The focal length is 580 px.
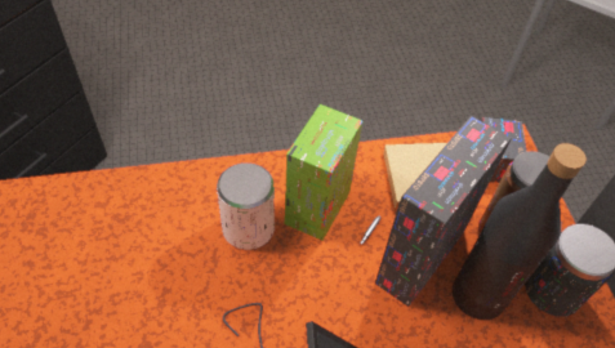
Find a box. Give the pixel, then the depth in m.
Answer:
(439, 209), 0.622 m

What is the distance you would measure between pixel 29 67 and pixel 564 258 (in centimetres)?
135.8

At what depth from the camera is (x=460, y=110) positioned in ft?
7.158

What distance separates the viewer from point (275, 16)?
96.90 inches

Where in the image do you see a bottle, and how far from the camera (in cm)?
(516, 239), 62.2 cm

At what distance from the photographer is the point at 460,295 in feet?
2.499

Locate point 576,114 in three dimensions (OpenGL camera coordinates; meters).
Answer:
(1.018, 0.226, -2.199)

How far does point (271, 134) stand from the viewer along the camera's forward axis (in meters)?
2.063

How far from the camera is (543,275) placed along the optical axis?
0.743 metres

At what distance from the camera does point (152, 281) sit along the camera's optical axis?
0.782 meters

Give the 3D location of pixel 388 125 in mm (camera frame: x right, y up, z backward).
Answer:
(295, 174, -2117)

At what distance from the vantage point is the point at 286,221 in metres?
0.837

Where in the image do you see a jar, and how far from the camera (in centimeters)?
(573,271), 69.6 centimeters

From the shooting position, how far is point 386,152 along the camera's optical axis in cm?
91.8
